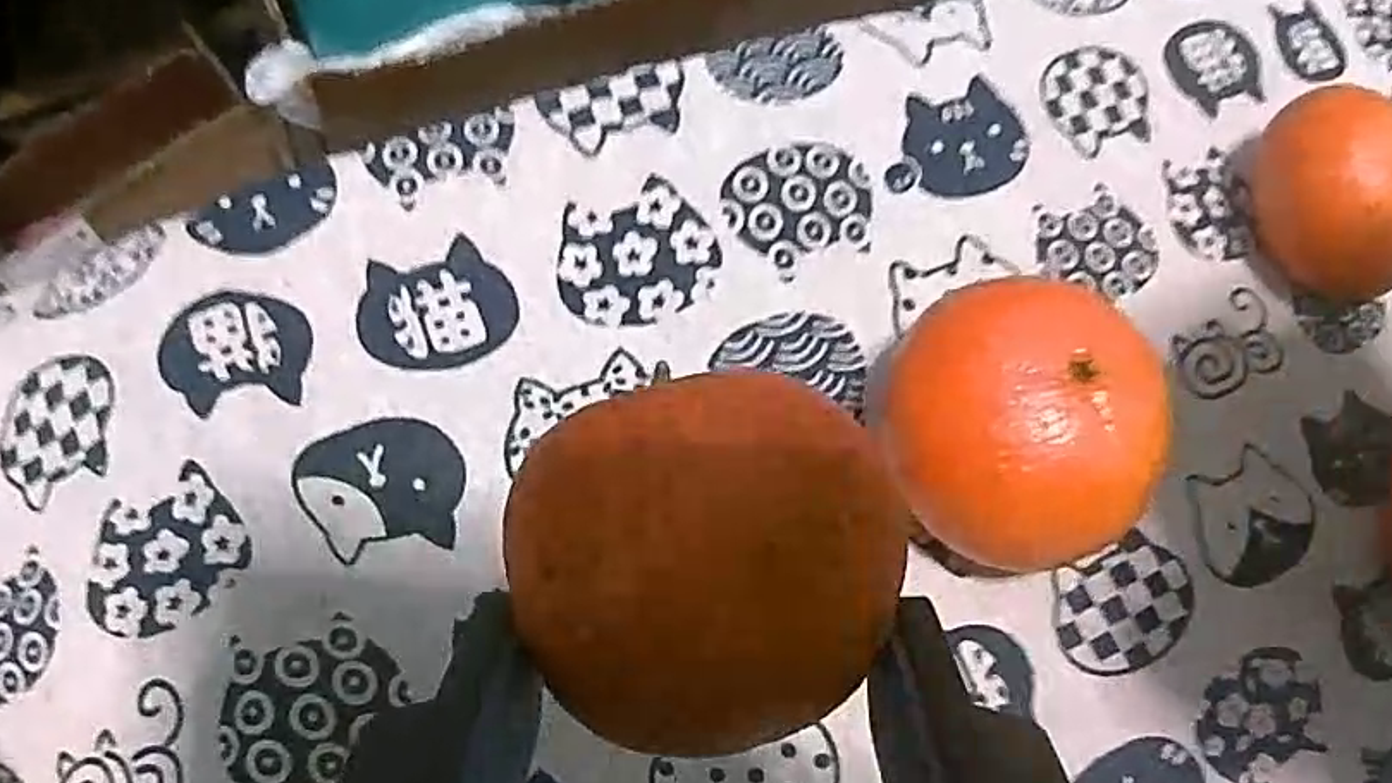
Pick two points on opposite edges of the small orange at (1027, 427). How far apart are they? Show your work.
True size ≈ 6.2 cm
Endpoints: (991, 280), (1061, 562)
Apparent size = √((1061 - 991)² + (562 - 280)²) = 291 px
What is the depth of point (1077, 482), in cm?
20.3
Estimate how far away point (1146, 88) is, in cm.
30.6
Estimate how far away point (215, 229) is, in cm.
24.5
